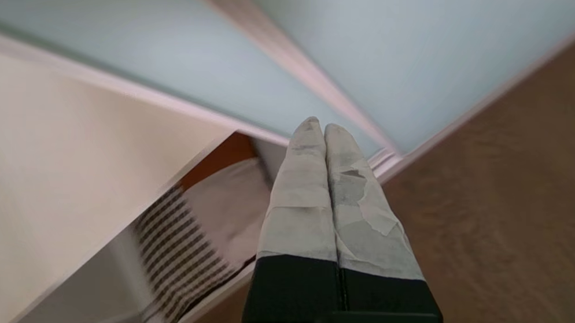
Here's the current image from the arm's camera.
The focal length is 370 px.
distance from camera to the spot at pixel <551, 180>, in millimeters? 815 millimeters
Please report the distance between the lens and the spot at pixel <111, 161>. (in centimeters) 52.5 centimeters
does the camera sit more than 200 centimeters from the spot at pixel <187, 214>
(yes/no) no
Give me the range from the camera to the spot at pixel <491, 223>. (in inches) 33.3 inches
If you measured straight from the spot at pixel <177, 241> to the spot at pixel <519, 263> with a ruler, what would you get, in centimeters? 77.6 centimeters
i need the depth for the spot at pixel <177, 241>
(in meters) 0.887 meters
